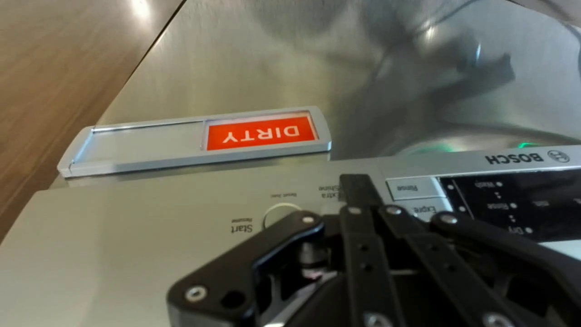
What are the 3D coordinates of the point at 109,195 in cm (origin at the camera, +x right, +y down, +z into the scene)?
(-10.4, 1.8, 19.0)

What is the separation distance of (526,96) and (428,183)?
0.203m

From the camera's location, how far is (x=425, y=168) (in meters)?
0.194

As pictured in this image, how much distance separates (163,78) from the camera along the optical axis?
332mm

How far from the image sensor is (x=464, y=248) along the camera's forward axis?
0.112m

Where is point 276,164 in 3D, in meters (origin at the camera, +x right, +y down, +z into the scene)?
(-0.010, 0.000, 0.218)

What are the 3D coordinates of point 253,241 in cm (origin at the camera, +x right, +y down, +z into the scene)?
(-1.2, 2.5, 10.7)

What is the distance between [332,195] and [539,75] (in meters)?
0.311

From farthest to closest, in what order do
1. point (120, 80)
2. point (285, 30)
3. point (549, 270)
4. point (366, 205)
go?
point (285, 30)
point (120, 80)
point (366, 205)
point (549, 270)

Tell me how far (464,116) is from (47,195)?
0.304 m

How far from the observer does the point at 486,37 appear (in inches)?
17.52

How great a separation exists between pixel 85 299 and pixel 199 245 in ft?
0.169

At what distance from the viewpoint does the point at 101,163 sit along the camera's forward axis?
0.207 meters

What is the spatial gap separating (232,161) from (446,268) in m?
0.157

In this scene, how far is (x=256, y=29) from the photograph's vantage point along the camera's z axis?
465 millimetres

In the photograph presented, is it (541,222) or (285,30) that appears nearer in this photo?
(541,222)

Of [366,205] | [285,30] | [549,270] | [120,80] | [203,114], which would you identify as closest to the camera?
[549,270]

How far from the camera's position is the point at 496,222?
0.168 metres

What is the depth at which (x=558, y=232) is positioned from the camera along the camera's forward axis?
0.544ft

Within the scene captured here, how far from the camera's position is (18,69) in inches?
14.56

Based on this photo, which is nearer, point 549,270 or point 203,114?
point 549,270

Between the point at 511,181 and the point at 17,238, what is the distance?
0.870 feet

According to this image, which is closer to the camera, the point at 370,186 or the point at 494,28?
the point at 370,186
